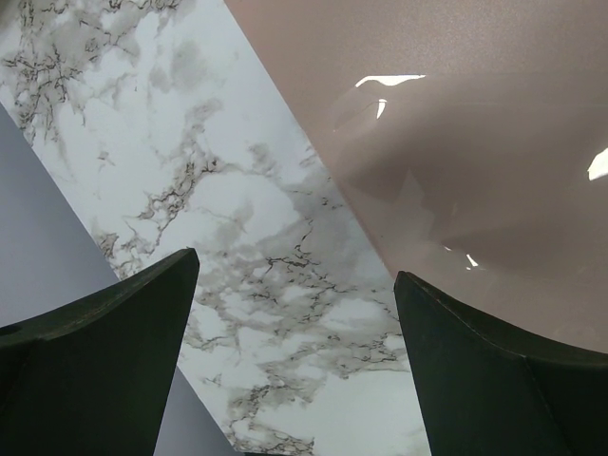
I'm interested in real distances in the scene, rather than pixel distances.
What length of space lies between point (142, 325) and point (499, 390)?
0.091 metres

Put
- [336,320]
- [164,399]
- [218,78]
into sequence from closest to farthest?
[164,399] < [218,78] < [336,320]

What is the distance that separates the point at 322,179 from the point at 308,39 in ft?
0.202

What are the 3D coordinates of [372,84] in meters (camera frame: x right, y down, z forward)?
(0.027, -0.061, 0.151)

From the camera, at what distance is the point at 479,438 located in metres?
0.077

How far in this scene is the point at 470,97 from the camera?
0.445ft

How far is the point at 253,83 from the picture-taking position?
0.590ft

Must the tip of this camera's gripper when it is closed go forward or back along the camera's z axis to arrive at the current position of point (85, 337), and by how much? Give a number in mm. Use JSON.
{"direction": "back", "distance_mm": 69}

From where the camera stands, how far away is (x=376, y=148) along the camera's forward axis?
0.162 meters

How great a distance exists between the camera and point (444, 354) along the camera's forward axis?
95 mm

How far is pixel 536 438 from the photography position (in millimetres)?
61

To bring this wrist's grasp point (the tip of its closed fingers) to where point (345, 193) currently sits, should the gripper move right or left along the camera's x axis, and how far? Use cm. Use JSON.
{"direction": "right", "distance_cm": 2.5}

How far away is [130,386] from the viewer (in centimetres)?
9.9

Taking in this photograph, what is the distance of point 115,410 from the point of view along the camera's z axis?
0.091 m

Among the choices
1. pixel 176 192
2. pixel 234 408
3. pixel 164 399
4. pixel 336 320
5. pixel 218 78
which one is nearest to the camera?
pixel 164 399

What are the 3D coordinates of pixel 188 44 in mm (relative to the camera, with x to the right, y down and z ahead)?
(-61, -97, 189)

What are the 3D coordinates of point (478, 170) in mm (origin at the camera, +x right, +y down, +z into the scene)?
(67, -24, 145)

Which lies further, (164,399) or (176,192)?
(176,192)

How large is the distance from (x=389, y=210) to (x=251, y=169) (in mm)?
79

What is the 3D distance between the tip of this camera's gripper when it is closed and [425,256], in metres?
0.065

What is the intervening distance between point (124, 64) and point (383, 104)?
0.527 feet

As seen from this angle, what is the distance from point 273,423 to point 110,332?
248mm

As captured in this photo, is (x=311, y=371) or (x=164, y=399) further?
(x=311, y=371)

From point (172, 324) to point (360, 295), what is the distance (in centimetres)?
10.4

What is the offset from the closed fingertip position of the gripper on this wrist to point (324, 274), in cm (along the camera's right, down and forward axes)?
(1.6, 0.4, 5.7)

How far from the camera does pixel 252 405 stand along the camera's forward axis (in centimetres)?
30.4

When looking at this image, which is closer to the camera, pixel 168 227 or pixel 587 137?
pixel 587 137
